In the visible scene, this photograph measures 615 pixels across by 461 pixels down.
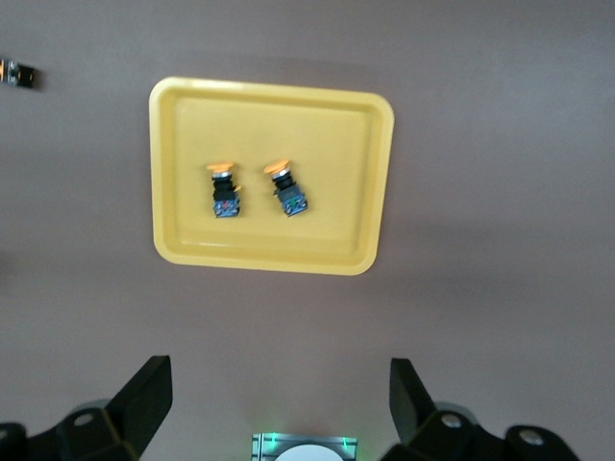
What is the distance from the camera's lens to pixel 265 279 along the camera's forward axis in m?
0.602

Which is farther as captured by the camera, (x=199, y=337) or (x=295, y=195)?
(x=199, y=337)

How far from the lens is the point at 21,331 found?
622 millimetres

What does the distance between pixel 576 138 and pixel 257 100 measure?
0.473 metres

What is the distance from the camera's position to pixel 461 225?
1.905 ft

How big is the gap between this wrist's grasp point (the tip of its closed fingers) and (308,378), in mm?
530

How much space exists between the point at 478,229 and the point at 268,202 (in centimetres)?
33.0

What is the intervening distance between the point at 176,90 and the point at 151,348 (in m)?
0.422

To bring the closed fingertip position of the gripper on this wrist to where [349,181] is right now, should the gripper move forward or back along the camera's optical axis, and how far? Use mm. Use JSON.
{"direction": "forward", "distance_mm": 399}

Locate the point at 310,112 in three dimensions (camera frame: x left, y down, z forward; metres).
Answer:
(-0.001, -0.171, 0.534)

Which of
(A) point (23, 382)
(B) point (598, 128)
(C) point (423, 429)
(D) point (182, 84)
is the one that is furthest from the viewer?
(A) point (23, 382)

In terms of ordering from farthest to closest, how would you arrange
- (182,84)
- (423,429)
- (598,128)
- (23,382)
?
(23,382) → (598,128) → (182,84) → (423,429)

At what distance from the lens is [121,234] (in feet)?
1.897

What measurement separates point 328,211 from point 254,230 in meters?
0.118

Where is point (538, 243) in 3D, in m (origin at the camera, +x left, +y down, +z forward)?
(-0.366, 0.018, 0.591)

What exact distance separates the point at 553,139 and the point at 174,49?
0.560 meters

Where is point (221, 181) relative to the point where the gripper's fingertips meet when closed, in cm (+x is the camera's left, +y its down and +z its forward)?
(11.5, -13.2, 36.7)

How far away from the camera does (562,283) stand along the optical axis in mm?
610

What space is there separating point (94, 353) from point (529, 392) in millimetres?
776

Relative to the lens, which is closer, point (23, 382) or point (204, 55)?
point (204, 55)

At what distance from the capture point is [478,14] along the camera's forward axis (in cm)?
50.0

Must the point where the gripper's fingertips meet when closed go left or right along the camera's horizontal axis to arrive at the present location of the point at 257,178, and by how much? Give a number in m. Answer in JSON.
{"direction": "left", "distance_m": 0.068}

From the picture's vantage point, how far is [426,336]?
634 mm

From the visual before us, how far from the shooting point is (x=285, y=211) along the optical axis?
1.788 feet

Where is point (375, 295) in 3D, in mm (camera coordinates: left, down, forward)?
(-107, 104, 611)

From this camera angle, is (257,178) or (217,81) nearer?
(217,81)

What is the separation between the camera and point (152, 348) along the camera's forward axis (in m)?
0.634
